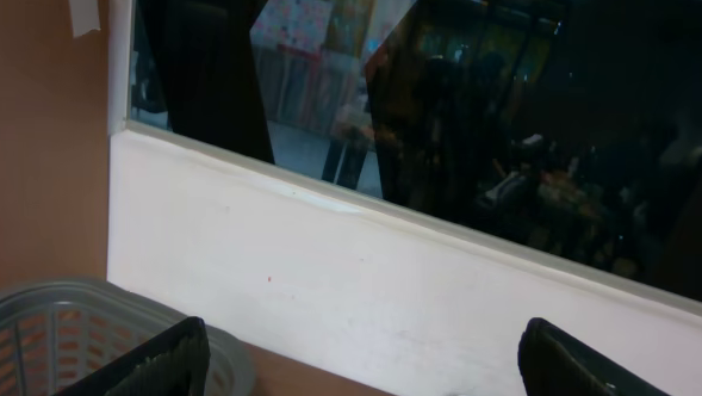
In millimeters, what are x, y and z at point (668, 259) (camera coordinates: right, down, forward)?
(541, 105, 638)

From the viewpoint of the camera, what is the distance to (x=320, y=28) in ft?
2.055

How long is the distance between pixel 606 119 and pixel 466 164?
221 millimetres

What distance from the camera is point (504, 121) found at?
0.619 m

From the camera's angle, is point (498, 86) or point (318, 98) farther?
point (318, 98)

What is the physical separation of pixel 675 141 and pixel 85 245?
1018mm

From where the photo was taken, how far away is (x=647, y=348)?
650mm

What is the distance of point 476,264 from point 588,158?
25.0 cm

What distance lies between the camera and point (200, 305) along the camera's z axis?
2.631 ft

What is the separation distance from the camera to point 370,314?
2.407 feet

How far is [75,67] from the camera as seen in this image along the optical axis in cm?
59.5

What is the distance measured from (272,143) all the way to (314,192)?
11.8 centimetres

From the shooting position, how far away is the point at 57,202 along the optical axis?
631 millimetres

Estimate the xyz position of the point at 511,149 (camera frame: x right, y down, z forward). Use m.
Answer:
(0.266, -0.079, 0.631)

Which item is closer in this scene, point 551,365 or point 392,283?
point 551,365

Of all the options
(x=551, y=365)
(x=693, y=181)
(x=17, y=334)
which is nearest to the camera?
(x=551, y=365)

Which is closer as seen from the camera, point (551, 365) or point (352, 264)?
point (551, 365)

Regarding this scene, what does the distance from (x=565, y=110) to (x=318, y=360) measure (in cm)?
65.2

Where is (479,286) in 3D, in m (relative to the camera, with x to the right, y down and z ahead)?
(0.227, 0.156, 0.673)

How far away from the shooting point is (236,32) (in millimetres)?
652

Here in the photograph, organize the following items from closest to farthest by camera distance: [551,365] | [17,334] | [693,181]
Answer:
[551,365], [17,334], [693,181]

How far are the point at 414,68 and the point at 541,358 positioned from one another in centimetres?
59.3

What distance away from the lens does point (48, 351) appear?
18.98 inches
